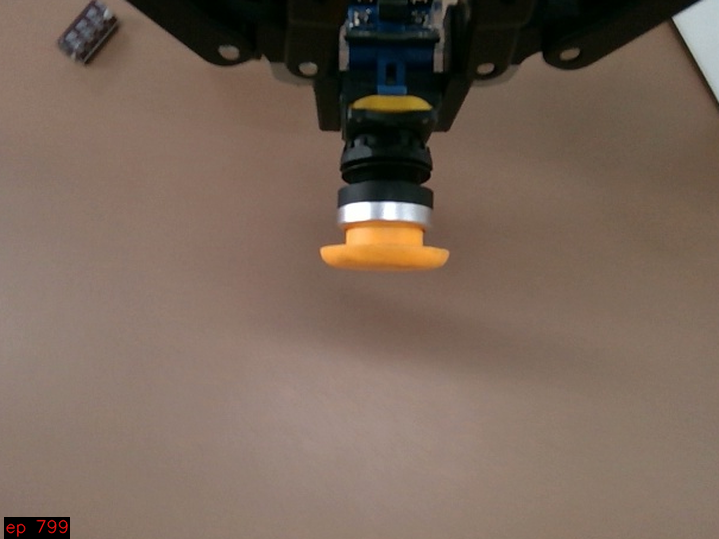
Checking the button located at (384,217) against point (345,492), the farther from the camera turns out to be point (345,492).
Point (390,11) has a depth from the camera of one hundred twenty-seven millimetres.
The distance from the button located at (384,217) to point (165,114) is four hundred six millimetres.
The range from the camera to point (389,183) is one hundred thirty-seven millimetres.
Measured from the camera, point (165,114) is four hundred fifty-nine millimetres away.
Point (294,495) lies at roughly three hundred sixty-six millimetres from the camera.
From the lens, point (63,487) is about three hundred seventy-one millimetres away.
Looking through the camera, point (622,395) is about three hundred seventy-nine millimetres away.
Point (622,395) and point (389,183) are three hundred forty-four millimetres apart.
